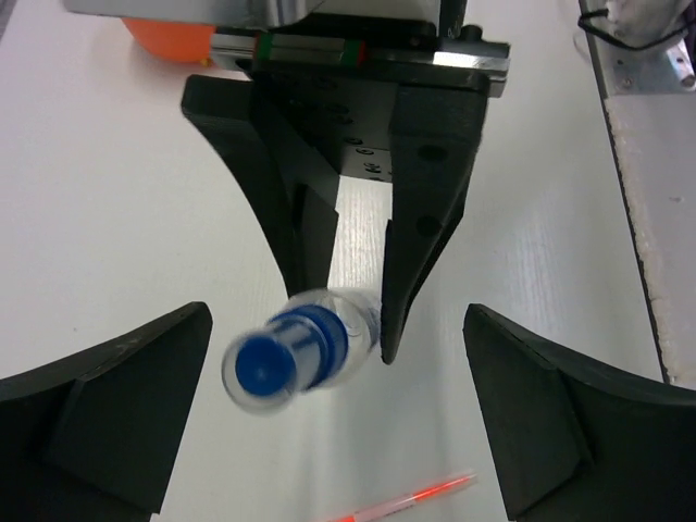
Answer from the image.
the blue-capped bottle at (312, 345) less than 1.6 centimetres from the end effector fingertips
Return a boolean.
false

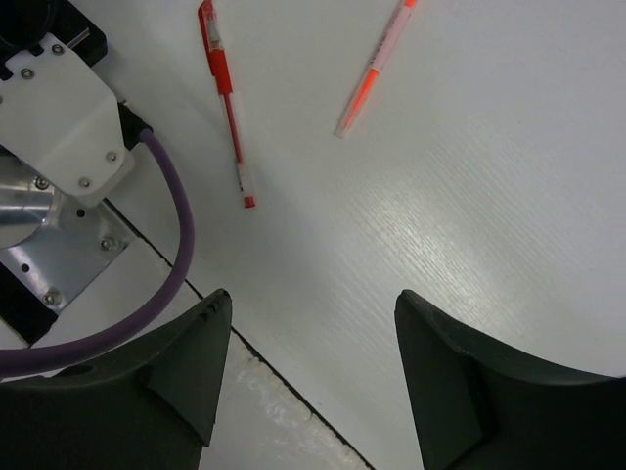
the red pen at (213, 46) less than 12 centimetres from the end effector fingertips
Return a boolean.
false

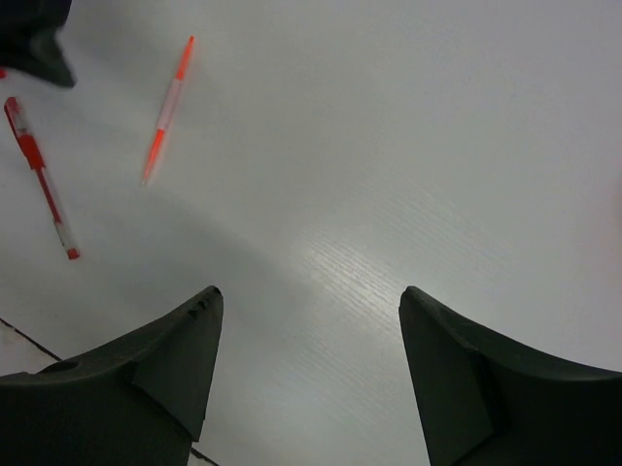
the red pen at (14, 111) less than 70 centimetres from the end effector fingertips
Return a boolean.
true

